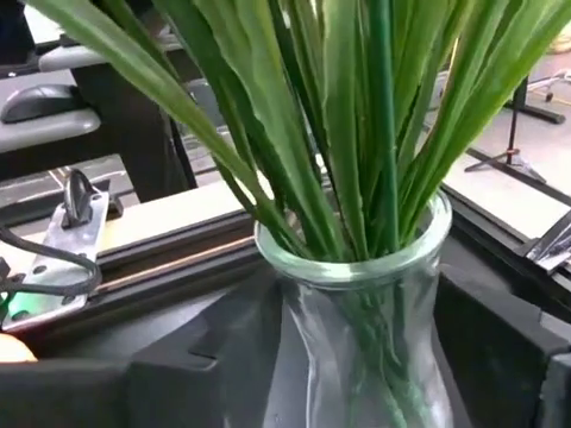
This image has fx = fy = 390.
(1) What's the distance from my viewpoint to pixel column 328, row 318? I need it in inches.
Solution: Close to 3.5 inches.
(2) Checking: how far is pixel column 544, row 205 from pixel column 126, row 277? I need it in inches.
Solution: Roughly 72.0 inches.
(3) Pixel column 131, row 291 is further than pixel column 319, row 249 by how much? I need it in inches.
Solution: Around 8.1 inches deeper.
